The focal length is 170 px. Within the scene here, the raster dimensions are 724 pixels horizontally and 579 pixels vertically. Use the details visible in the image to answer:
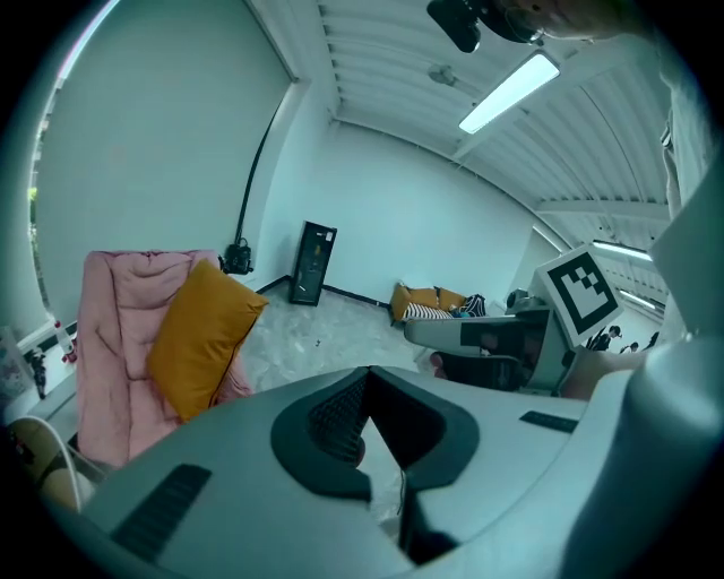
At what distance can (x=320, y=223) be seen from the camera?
2470mm

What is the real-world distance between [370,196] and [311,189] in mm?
892

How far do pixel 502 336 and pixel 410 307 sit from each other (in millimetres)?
2203

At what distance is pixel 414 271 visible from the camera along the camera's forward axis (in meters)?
2.70

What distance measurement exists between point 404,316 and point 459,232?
1.65 metres

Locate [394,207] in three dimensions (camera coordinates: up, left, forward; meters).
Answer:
(1.201, -0.439, 2.395)

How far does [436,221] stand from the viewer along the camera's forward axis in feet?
8.02

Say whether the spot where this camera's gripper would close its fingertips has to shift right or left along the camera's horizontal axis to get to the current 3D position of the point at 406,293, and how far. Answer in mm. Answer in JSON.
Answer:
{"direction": "right", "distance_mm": 585}

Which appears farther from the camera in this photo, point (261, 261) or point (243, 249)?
point (261, 261)

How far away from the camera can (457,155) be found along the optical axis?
194.4cm

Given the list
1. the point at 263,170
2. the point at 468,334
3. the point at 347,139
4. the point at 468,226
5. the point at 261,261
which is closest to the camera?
the point at 468,334

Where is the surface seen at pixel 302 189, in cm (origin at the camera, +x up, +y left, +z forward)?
(137.9, 87.3, 212.1)

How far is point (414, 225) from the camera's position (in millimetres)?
2473

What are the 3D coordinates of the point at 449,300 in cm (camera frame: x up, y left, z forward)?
(-21.1, -139.9, 264.2)

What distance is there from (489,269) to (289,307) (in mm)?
3297

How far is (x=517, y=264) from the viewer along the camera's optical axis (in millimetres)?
2631

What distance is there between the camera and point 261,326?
1.51 m

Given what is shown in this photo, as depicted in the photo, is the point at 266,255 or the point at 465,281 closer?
the point at 266,255

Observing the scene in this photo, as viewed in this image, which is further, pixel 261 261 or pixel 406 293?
pixel 406 293

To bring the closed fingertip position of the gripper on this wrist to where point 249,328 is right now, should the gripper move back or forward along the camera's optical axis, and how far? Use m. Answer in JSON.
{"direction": "forward", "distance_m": 0.357}

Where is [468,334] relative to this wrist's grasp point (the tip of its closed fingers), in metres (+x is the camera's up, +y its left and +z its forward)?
(0.015, -0.078, 0.016)

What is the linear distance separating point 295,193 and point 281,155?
0.65 metres

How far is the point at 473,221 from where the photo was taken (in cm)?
241.9

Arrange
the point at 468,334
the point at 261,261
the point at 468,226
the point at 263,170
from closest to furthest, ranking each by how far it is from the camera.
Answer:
the point at 468,334 → the point at 263,170 → the point at 261,261 → the point at 468,226

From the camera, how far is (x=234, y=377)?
16.71 inches

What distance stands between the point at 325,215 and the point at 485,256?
9.107 ft

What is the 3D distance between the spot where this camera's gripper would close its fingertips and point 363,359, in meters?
1.61
